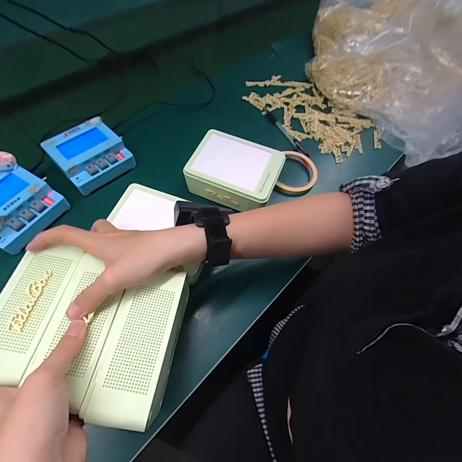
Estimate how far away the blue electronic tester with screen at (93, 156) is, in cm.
41.9
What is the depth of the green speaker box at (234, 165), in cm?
41.6
